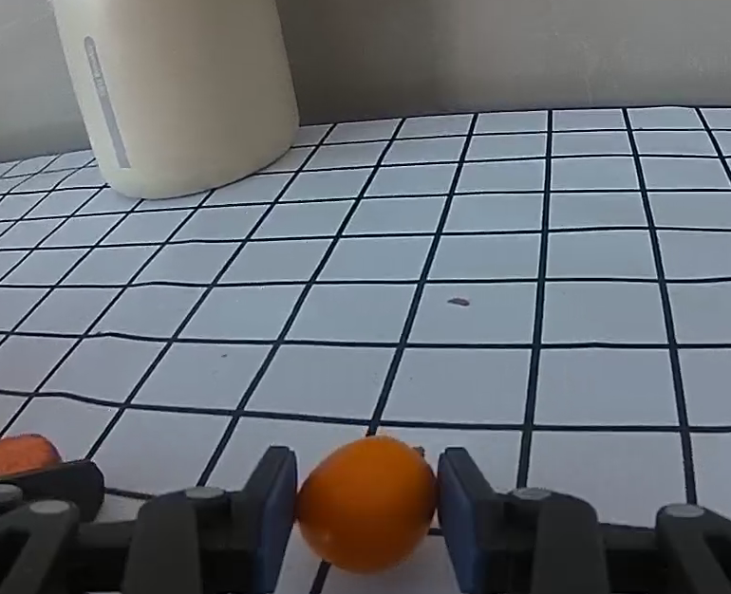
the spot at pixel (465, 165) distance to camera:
376 mm
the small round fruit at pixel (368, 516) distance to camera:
135 mm
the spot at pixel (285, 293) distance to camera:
297 mm
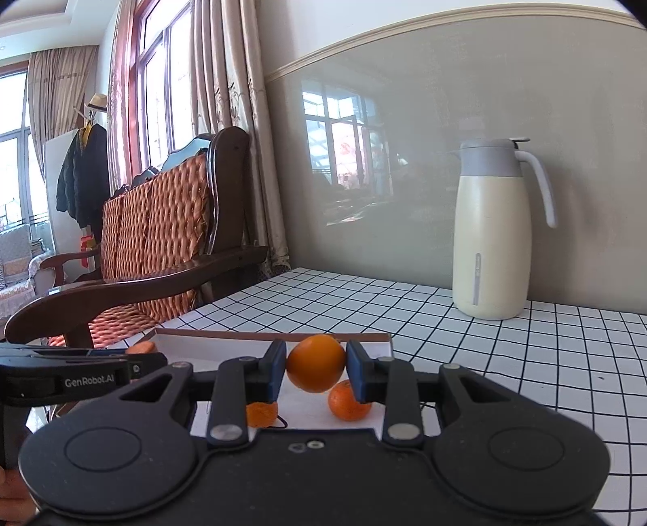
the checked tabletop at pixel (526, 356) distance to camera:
309 mm
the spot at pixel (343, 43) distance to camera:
566 mm
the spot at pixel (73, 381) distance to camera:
106 mm
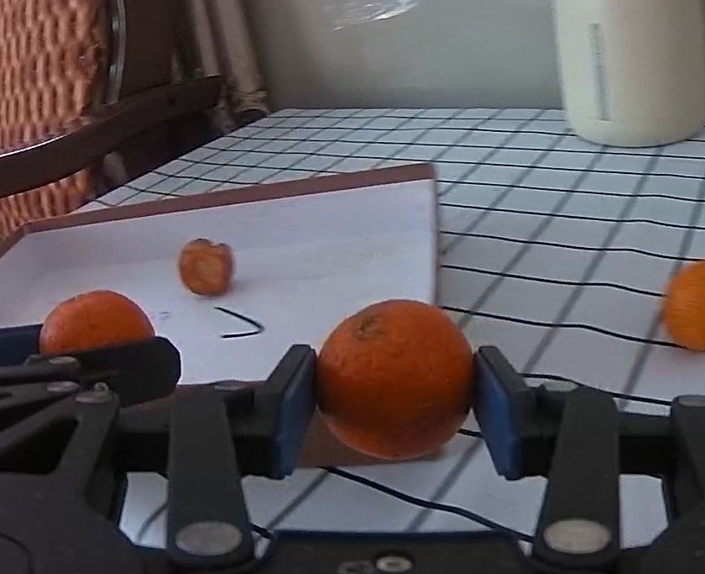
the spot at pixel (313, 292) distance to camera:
377 mm
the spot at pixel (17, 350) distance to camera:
185 mm
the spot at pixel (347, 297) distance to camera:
364 mm
